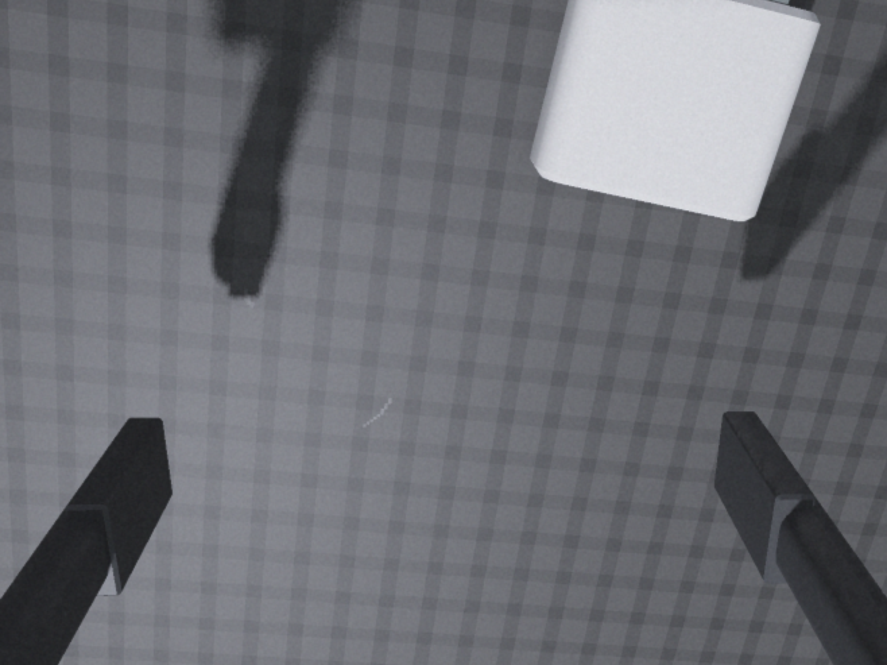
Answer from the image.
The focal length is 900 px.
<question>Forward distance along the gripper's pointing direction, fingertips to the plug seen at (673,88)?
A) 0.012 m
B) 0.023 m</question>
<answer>B) 0.023 m</answer>
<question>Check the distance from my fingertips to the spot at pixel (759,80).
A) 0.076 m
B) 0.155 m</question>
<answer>A) 0.076 m</answer>
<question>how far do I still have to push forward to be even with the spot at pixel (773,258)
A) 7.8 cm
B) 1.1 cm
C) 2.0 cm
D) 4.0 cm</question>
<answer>D) 4.0 cm</answer>
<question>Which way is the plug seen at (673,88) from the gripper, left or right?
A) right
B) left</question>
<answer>A) right</answer>
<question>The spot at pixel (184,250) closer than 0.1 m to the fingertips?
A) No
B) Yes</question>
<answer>B) Yes</answer>
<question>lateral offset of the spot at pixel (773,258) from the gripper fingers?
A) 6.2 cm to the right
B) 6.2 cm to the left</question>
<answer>A) 6.2 cm to the right</answer>
